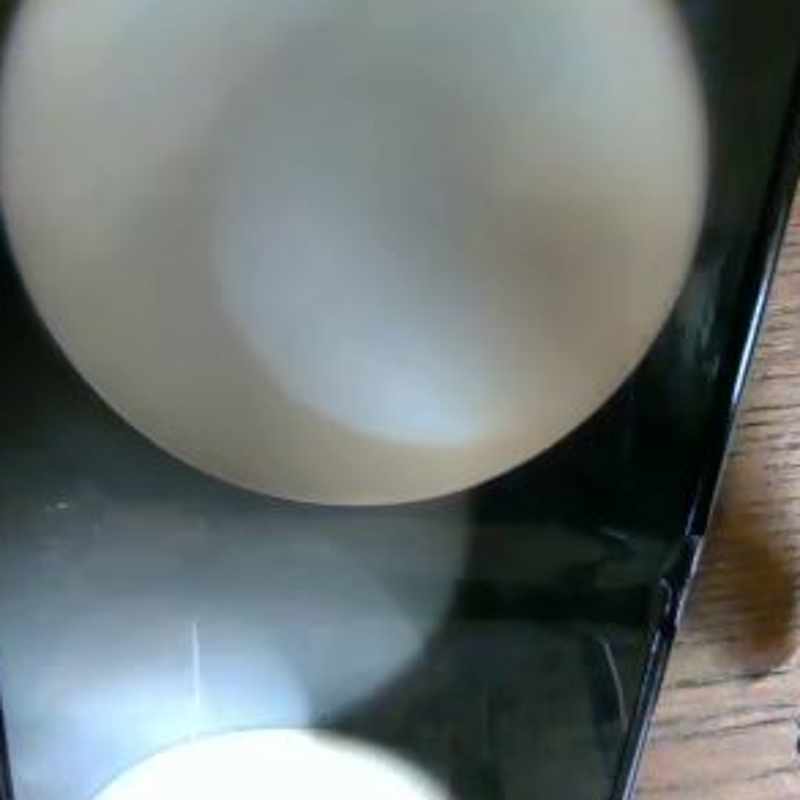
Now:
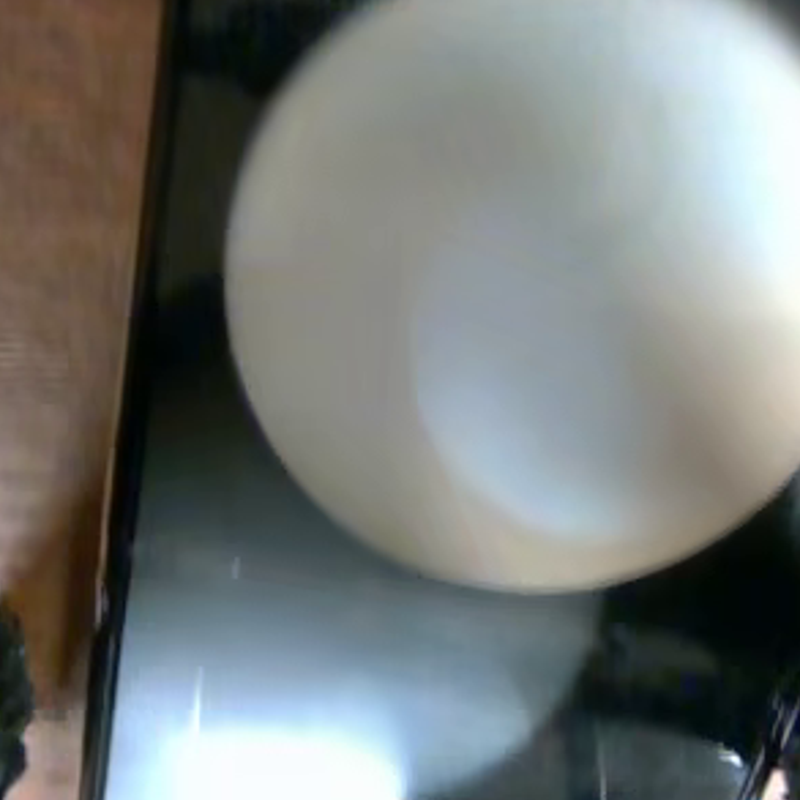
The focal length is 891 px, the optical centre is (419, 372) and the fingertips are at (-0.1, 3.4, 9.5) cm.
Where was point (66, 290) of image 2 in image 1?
out of view
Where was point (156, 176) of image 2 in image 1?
out of view
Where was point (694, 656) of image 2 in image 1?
[576, 543]
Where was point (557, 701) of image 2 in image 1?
[443, 608]
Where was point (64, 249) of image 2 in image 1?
out of view
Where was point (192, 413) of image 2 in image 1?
[0, 370]
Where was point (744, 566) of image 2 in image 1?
[613, 442]
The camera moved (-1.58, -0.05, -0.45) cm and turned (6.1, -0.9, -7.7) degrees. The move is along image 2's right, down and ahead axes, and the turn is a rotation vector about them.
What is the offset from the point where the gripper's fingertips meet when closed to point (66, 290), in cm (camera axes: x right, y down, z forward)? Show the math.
Same point in image 1: out of view, so can't triangulate
Depth ≈ 8.5 cm
Right of the camera = (x - centre x) × depth / focal length = (66 - 419) × 8.5 / 891 = -3.4 cm
Down from the camera = (y - centre y) × depth / focal length = (290 - 372) × 8.5 / 891 = -0.8 cm
Offset = (right, down, depth) - fingertips = (-3.4, -0.8, 8.5) - (-0.1, 3.4, 9.5) = (-3.3, -4.2, -1.0) cm
If I closed now, would that point be between the fingertips? no
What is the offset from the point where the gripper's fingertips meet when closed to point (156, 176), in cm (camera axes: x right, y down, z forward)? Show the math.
Same point in image 1: out of view, so can't triangulate
Depth ≈ 8.1 cm
Right of the camera = (x - centre x) × depth / focal length = (156 - 419) × 8.1 / 891 = -2.4 cm
Down from the camera = (y - centre y) × depth / focal length = (176 - 372) × 8.1 / 891 = -1.8 cm
Offset = (right, down, depth) - fingertips = (-2.4, -1.8, 8.1) - (-0.1, 3.4, 9.5) = (-2.3, -5.2, -1.4) cm
If I closed now, would that point be between the fingertips? no
